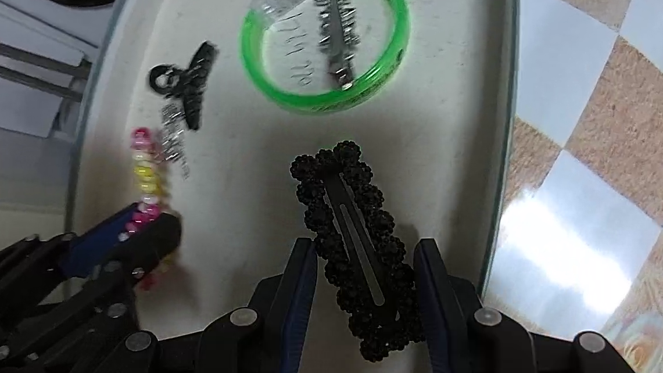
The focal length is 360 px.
How wide must the gripper open to fit around the black beaded hair clip located at x=380, y=302? (in cm) approximately 2.6 centimetres
Report the depth value at the black beaded hair clip located at x=380, y=302. (in cm) approximately 11.7 centimetres
